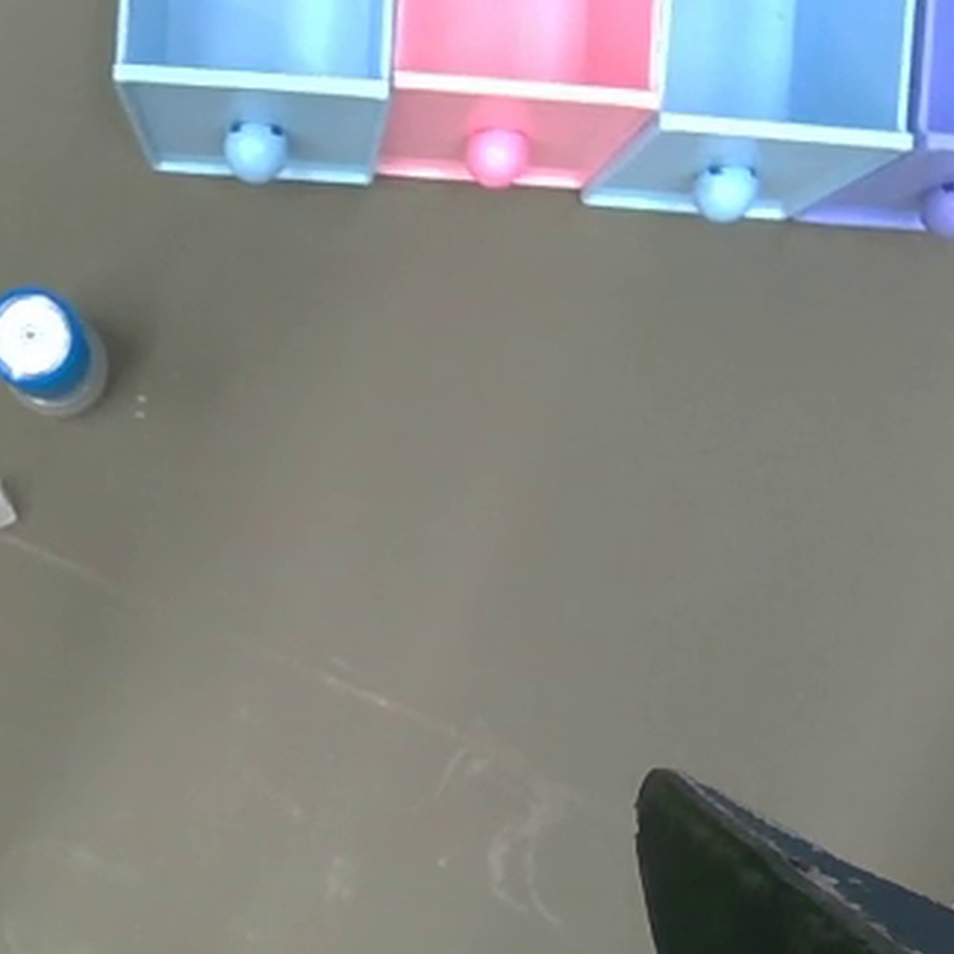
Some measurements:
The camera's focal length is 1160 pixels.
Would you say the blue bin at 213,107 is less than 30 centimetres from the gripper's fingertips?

yep

